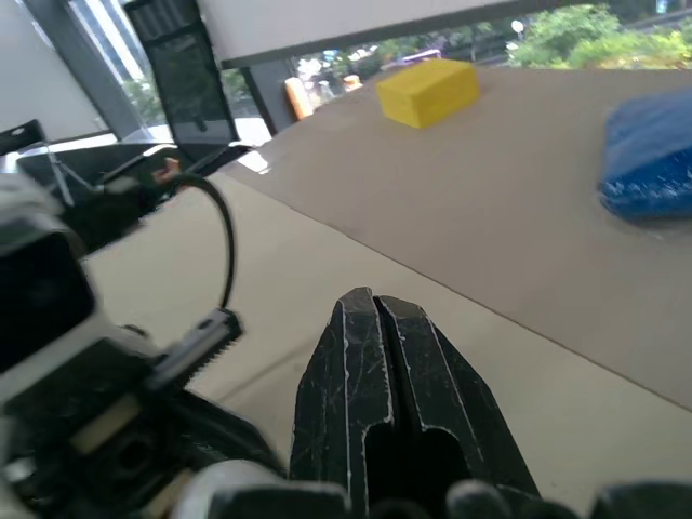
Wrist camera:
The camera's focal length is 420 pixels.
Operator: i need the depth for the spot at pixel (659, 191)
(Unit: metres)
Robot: About 0.280m
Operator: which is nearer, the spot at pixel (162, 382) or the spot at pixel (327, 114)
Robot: The spot at pixel (162, 382)
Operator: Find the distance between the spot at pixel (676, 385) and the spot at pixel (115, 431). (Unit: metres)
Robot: About 0.249m
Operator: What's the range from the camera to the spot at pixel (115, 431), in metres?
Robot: About 0.131m
